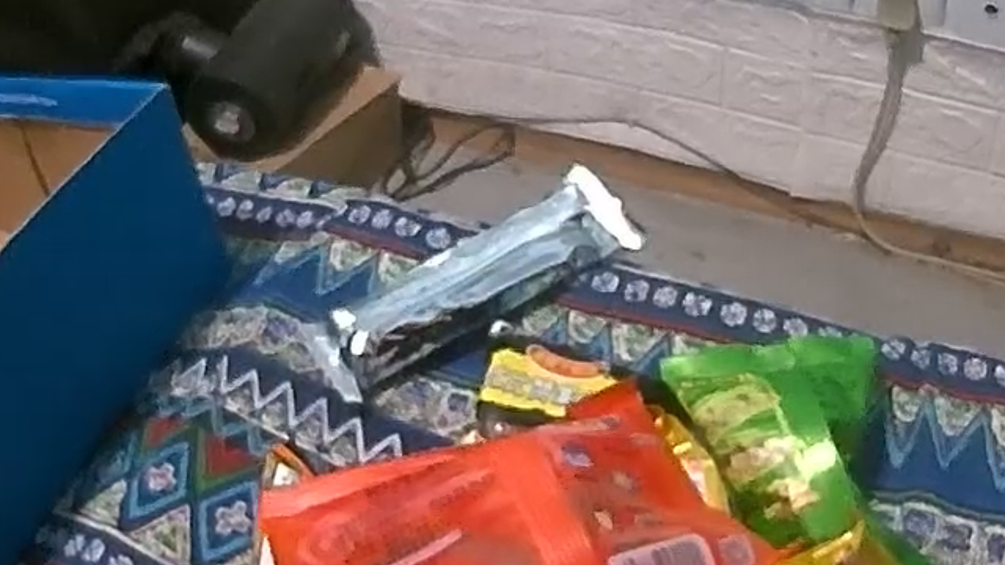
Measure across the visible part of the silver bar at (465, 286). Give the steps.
True span ≈ 14.2 cm
Edge pixels: (340, 357), (619, 200)
Apparent span = √((619 - 340)² + (357 - 200)²) = 320 px
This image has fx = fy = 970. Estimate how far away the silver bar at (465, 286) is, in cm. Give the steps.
Depth = focal length · true span / apparent span = 970 · 14.2 / 320 = 43.0 cm
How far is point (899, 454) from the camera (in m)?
0.38
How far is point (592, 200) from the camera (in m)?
0.43
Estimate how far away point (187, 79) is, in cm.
92.4
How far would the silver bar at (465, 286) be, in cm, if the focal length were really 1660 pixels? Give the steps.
Depth = focal length · true span / apparent span = 1660 · 14.2 / 320 = 73.7 cm
